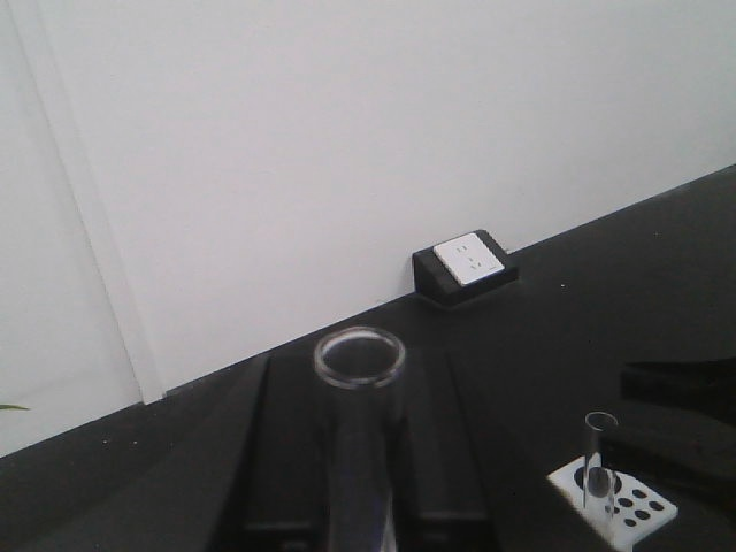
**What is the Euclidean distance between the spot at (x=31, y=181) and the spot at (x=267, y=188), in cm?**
27.6 centimeters

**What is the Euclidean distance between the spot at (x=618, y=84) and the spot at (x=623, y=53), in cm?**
5.4 centimeters

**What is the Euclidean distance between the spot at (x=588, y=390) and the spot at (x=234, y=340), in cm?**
46.5 centimeters

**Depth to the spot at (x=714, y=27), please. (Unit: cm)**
115.2 centimeters

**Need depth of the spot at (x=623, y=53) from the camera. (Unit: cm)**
104.3 centimeters

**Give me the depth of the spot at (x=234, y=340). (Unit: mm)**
806 millimeters

